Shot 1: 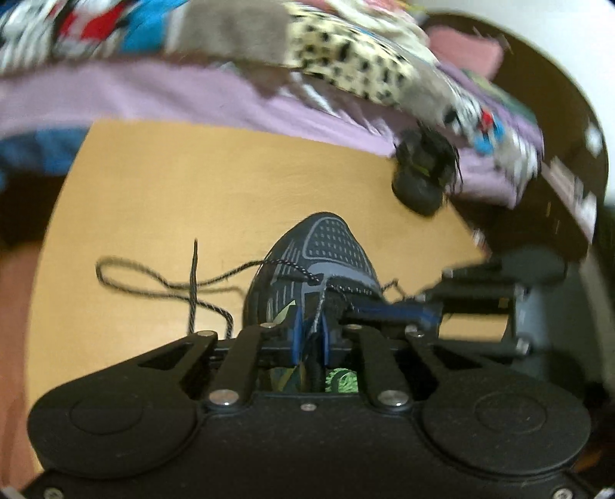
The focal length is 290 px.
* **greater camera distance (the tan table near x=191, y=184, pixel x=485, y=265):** the tan table near x=191, y=184
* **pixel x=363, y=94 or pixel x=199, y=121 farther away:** pixel x=363, y=94
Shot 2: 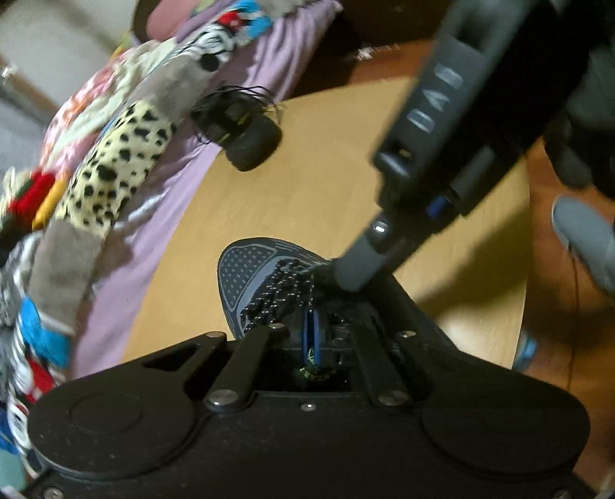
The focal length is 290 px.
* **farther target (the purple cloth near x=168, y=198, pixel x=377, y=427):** the purple cloth near x=168, y=198
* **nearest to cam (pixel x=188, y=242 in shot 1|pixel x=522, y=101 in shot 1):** pixel x=188, y=242 in shot 1
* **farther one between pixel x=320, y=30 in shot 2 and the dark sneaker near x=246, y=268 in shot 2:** pixel x=320, y=30 in shot 2
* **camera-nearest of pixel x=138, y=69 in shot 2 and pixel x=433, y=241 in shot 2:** pixel x=433, y=241 in shot 2
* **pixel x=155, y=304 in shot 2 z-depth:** 15.7in
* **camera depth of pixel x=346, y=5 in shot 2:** 32.8in
